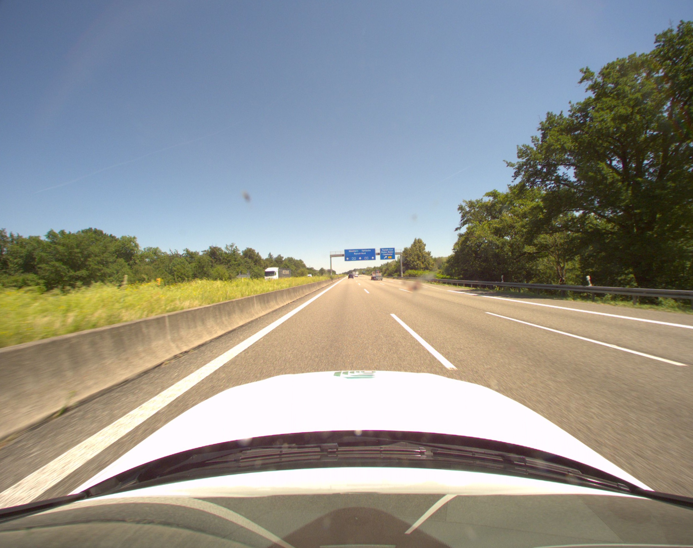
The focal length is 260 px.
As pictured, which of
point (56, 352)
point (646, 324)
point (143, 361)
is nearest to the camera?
point (56, 352)

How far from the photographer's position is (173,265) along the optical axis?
74.5 metres

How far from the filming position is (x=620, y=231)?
18059mm

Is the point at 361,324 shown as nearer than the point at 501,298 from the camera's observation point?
Yes

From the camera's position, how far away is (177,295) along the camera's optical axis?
7.06 metres

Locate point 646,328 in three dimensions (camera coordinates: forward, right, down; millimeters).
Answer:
(6761, 7695, 1454)

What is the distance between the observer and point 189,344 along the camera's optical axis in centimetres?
528

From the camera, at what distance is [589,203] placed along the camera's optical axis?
598 inches

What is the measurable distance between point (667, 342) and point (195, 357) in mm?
9599

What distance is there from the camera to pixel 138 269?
70927 mm

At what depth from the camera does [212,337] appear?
20.0ft

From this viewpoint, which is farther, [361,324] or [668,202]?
[668,202]

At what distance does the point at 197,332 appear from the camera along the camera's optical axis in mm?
5688

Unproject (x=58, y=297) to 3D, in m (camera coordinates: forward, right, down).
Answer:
(4.86, -5.50, 0.47)

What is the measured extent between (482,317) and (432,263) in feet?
238

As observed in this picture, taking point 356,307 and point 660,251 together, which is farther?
point 660,251

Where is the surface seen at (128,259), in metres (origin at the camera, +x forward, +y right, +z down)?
(75.63, -65.03, -3.82)

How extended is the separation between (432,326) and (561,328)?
11.0ft

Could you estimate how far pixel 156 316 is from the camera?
15.4 feet

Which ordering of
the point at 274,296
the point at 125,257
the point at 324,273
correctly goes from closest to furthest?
the point at 274,296 < the point at 324,273 < the point at 125,257

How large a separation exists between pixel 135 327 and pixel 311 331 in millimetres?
3769

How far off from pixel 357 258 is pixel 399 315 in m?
67.4

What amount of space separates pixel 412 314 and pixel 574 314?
18.9ft
